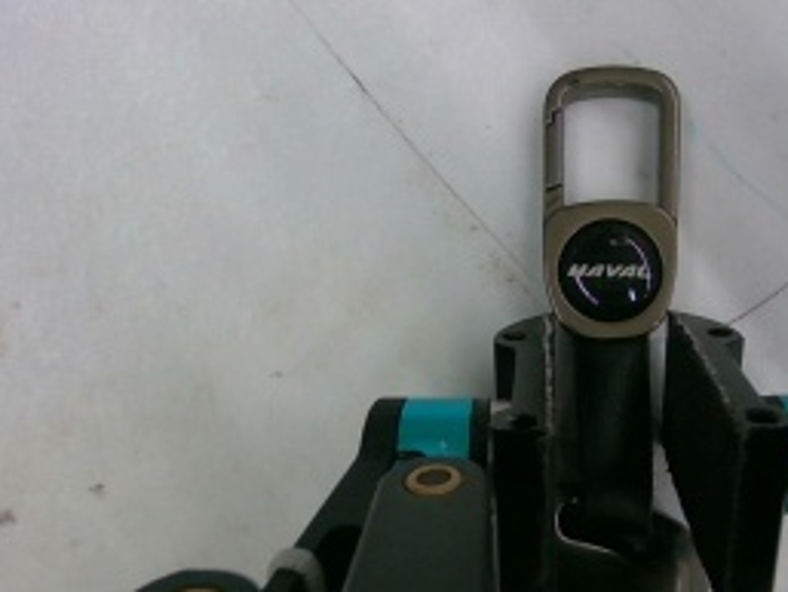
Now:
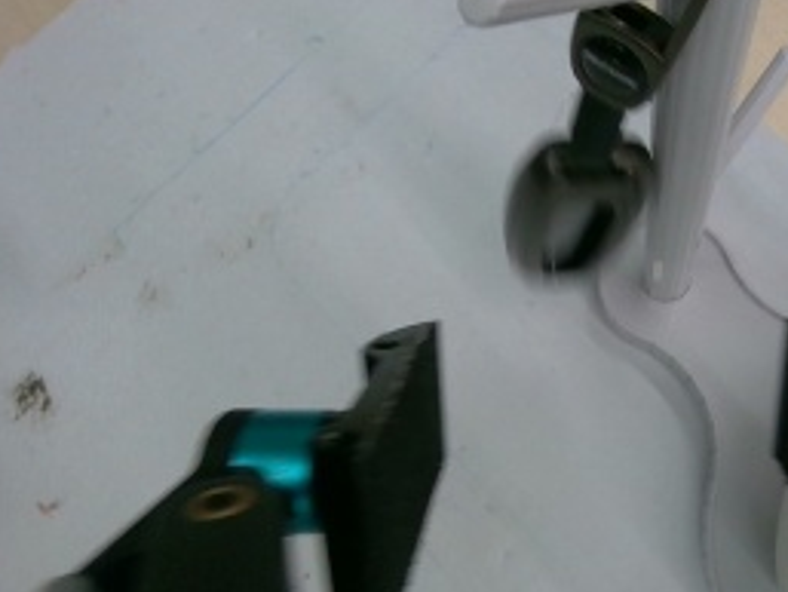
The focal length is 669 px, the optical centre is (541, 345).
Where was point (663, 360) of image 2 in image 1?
out of view
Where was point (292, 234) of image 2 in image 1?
out of view
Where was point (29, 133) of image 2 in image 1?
out of view
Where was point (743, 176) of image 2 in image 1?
out of view
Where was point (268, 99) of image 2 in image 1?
out of view
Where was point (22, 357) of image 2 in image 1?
out of view
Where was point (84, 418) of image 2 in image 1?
out of view
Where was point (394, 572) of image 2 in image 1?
on the gripper
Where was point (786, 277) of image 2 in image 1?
out of view
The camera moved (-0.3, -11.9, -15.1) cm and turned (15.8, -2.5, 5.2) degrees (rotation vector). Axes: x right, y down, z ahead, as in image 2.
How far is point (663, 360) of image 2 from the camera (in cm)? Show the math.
In image 1: out of view, so can't triangulate
Estimated depth ~ 28.2 cm
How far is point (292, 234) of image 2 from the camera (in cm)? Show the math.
In image 1: out of view, so can't triangulate
Estimated depth ~ 32.5 cm
